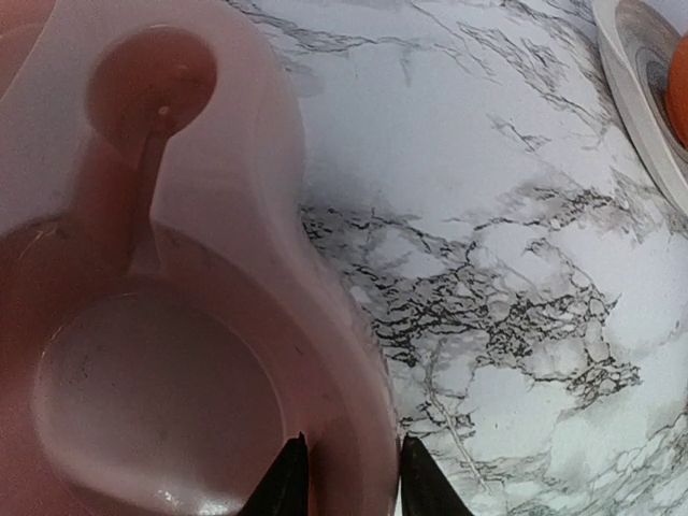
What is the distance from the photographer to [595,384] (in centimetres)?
14.8

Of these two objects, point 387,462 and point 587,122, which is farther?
point 587,122

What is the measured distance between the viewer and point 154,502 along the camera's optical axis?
0.301 feet

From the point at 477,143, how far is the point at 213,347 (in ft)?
0.42

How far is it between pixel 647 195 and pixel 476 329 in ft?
0.51

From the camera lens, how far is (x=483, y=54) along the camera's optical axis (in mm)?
151

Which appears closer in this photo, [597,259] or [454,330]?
[454,330]

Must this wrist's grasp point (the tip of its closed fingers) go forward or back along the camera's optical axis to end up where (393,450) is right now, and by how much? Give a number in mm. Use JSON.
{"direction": "back", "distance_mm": 19}

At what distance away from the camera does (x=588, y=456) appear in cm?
14.5

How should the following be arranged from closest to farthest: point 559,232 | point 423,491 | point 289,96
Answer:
1. point 423,491
2. point 289,96
3. point 559,232

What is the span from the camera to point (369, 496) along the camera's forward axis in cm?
7.3

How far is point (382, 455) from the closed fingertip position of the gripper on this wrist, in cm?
2.3

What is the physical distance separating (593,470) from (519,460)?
0.203 feet

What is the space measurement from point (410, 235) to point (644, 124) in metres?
0.16

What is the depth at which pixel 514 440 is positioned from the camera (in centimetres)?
13.5

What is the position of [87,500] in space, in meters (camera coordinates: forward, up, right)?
(0.085, -0.082, -0.092)

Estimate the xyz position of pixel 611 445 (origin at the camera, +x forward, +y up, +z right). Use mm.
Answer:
(149, -100, 145)

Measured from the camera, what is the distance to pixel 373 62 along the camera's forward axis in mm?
137

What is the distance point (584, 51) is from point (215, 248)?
0.807 ft

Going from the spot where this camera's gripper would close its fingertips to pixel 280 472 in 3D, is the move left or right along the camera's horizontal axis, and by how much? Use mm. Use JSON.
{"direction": "left", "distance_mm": 17}

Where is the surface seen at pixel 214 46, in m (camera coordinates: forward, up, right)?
(0.072, 0.052, -0.033)

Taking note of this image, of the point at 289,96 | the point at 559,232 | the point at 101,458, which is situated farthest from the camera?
the point at 559,232

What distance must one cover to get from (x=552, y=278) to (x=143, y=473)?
178 mm

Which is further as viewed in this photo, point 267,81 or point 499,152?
point 499,152

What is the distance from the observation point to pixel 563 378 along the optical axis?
5.65 inches

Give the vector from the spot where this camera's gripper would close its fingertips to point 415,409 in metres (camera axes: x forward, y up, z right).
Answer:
(0.034, -0.001, 0.023)

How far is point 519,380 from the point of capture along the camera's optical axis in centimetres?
13.8
